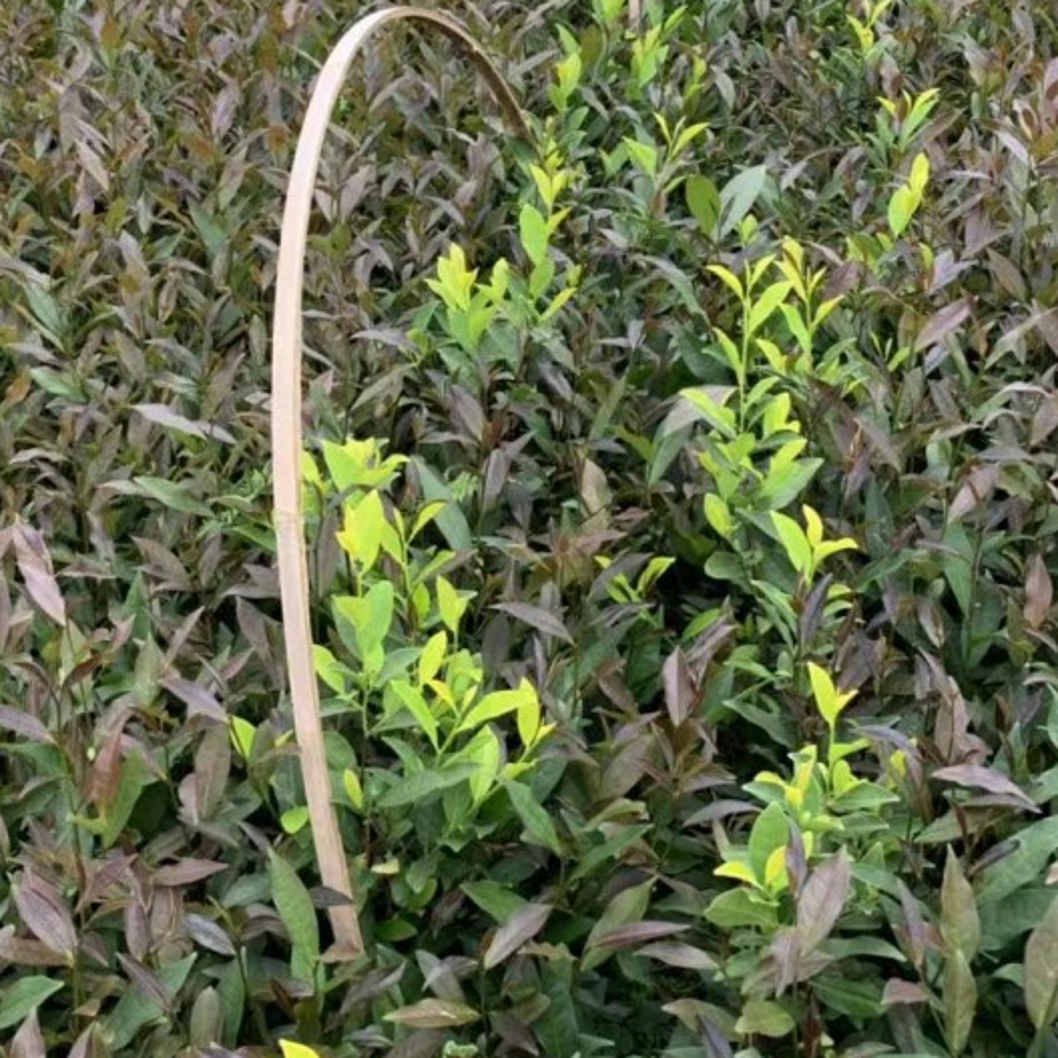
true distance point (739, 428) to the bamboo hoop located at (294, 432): 0.48 m
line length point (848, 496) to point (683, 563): 0.14 m
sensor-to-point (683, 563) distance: 1.63 m
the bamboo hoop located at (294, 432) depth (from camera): 1.28 m
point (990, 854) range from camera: 1.30 m
